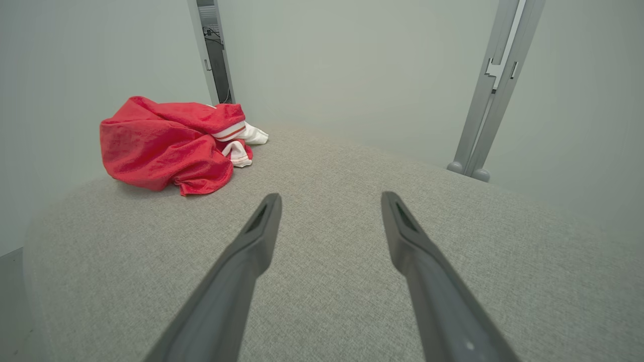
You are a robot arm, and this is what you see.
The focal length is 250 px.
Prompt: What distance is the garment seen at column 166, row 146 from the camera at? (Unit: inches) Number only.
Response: 13.1

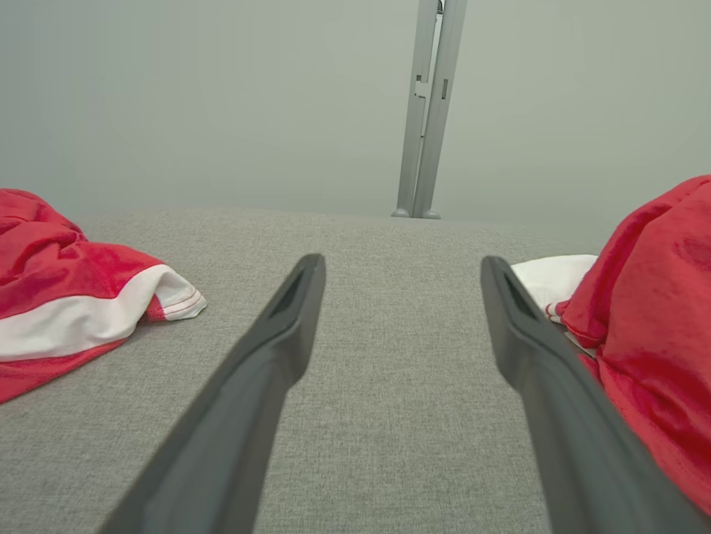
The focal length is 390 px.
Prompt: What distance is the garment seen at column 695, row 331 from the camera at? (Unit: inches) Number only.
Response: 7.3

